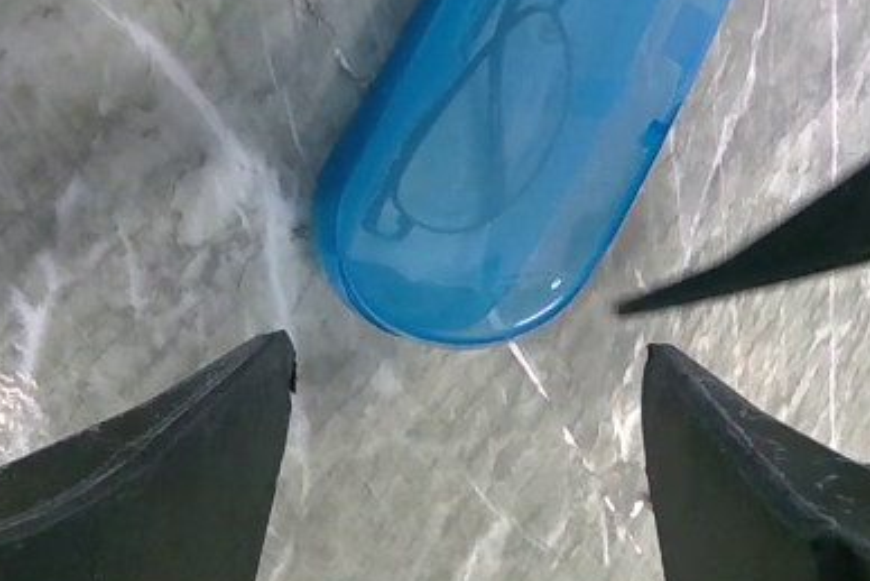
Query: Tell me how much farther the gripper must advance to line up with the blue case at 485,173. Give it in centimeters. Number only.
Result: 6.6
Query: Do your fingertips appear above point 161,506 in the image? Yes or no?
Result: Yes
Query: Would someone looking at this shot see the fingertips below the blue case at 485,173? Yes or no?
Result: Yes
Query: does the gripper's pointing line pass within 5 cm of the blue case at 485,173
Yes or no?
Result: Yes
